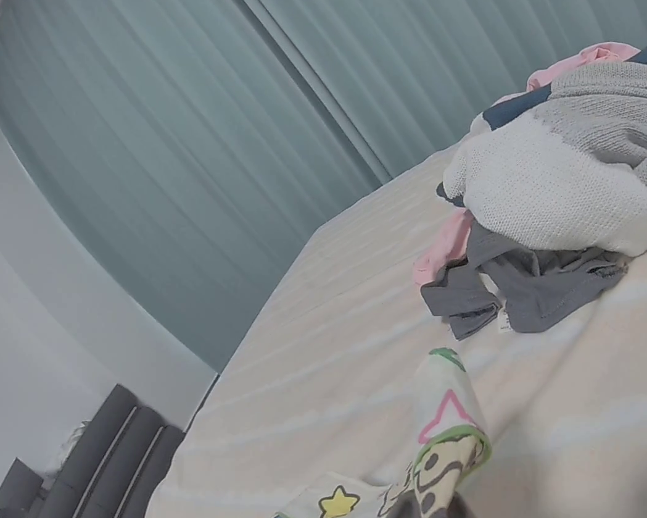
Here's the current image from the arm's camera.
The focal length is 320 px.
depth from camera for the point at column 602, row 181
137 millimeters
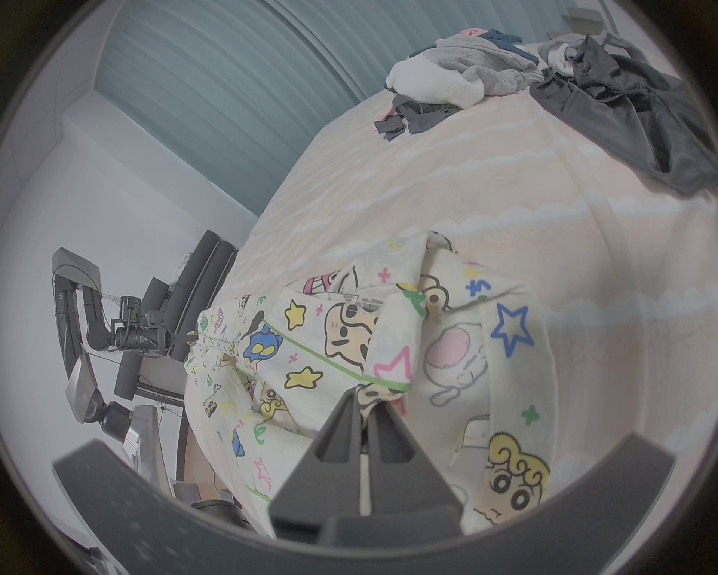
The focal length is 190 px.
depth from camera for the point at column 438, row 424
84 millimeters
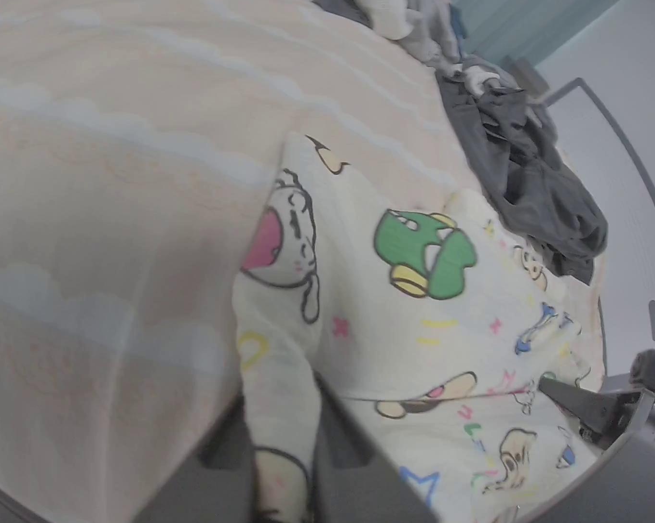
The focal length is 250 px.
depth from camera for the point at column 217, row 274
81 millimeters
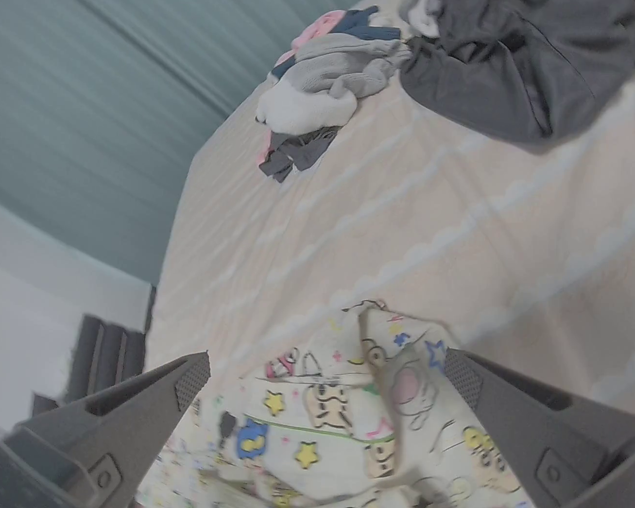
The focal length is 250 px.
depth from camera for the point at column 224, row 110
1220 millimeters
